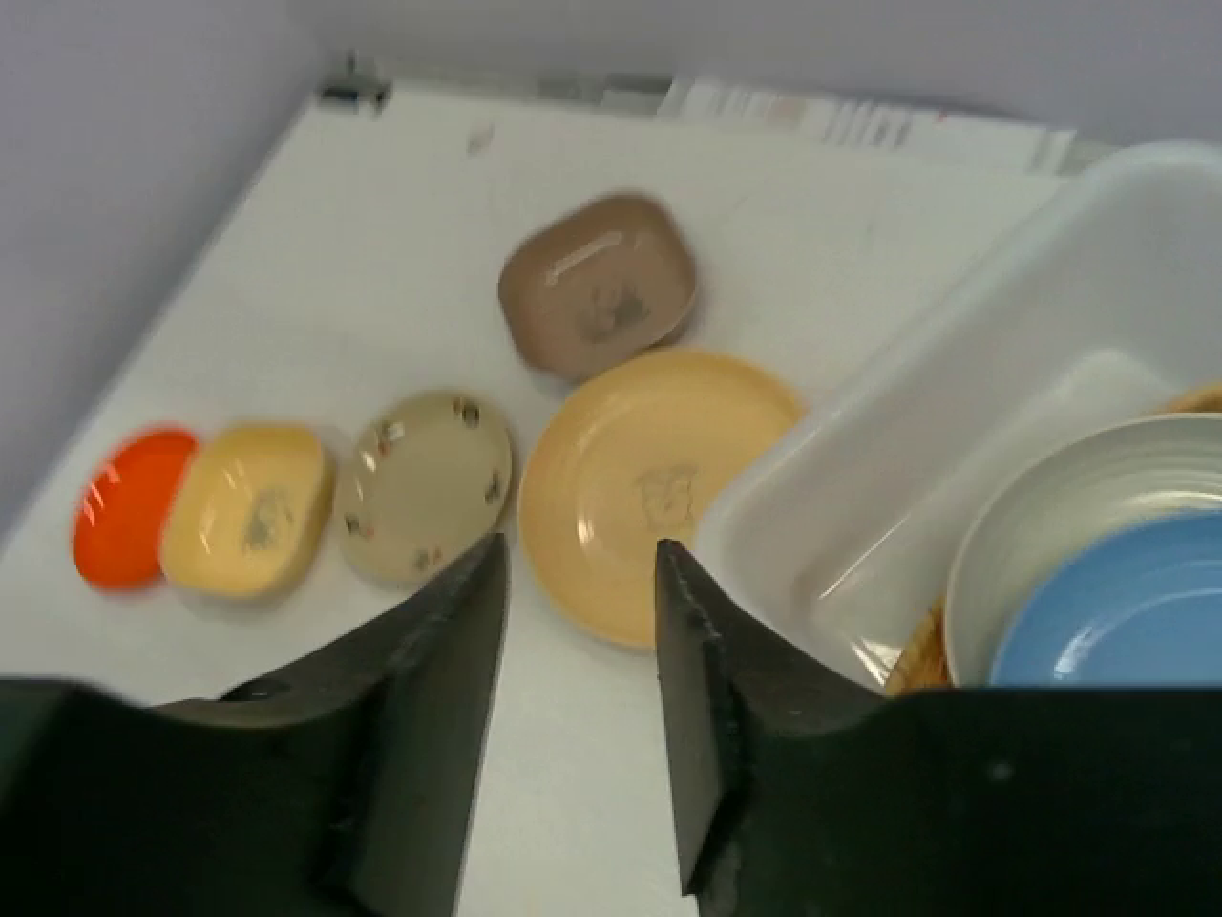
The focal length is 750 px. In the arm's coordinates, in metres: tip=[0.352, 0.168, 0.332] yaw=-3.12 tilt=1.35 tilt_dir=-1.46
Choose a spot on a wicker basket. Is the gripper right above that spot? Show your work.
Wicker basket: at (919, 669)
Going straight down, the gripper lands at: (788, 731)
Gap right in the picture ≈ 0.070 m
Gap up in the picture ≈ 0.021 m
Picture right, in the arm's axes = (cos(yaw), sin(yaw)) = (cos(-3.12), sin(-3.12)) = (-1.000, -0.022)
Picture up, in the arm's axes = (-sin(yaw), cos(yaw)) = (0.022, -1.000)
Move = gap right * picture right + gap up * picture up = 0.070 * (-1.000, -0.022) + 0.021 * (0.022, -1.000) = (-0.070, -0.023) m
New position = tip + move = (0.352, 0.168) + (-0.070, -0.023) = (0.282, 0.145) m
Length of the move = sqrt((-0.070)^2 + (-0.023)^2) = 0.074 m
Lined up (within 0.02 m)? 0.074 >= 0.02, so no
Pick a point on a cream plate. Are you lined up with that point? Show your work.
Cream plate: at (1156, 467)
Going straight down, the gripper lands at: (788, 731)
Gap right in the picture ≈ 0.185 m
Gap up in the picture ≈ 0.102 m
Picture right, in the arm's axes = (cos(yaw), sin(yaw)) = (cos(-3.12), sin(-3.12)) = (-1.000, -0.022)
Picture up, in the arm's axes = (-sin(yaw), cos(yaw)) = (0.022, -1.000)
Move = gap right * picture right + gap up * picture up = 0.185 * (-1.000, -0.022) + 0.102 * (0.022, -1.000) = (-0.183, -0.106) m
New position = tip + move = (0.352, 0.168) + (-0.183, -0.106) = (0.169, 0.062) m
Length of the move = sqrt((-0.183)^2 + (-0.106)^2) = 0.211 m
Lined up (within 0.02 m)? 0.211 >= 0.02, so no
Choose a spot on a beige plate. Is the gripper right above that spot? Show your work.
Beige plate: at (655, 434)
Going straight down, the gripper lands at: (788, 731)
Gap right in the picture ≈ -0.072 m
Gap up in the picture ≈ 0.194 m
Picture right, in the arm's axes = (cos(yaw), sin(yaw)) = (cos(-3.12), sin(-3.12)) = (-1.000, -0.022)
Picture up, in the arm's axes = (-sin(yaw), cos(yaw)) = (0.022, -1.000)
Move = gap right * picture right + gap up * picture up = -0.072 * (-1.000, -0.022) + 0.194 * (0.022, -1.000) = (0.076, -0.192) m
New position = tip + move = (0.352, 0.168) + (0.076, -0.192) = (0.428, -0.024) m
Length of the move = sqrt(0.076^2 + (-0.192)^2) = 0.206 m
Lined up (within 0.02 m)? 0.206 >= 0.02, so no
